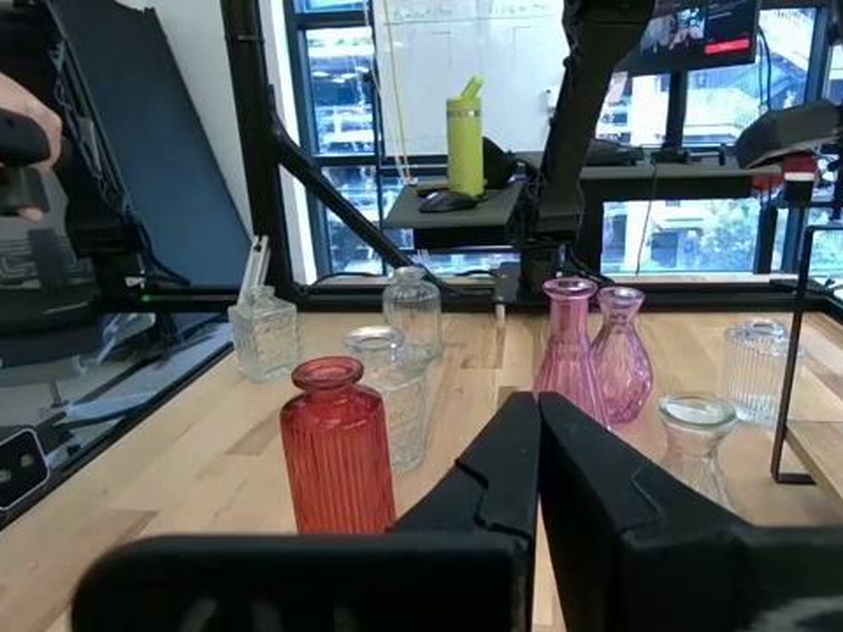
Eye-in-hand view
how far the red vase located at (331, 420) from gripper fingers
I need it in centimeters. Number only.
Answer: 18.7
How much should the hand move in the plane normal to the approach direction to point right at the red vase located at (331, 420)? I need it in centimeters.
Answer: 8.6 left, 8.6 down
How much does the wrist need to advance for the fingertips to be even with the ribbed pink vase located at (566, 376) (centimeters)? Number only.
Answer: 25.0
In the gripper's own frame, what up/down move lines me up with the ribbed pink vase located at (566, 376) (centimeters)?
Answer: 11.6 down
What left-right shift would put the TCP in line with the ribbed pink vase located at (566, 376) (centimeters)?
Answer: 4.2 right
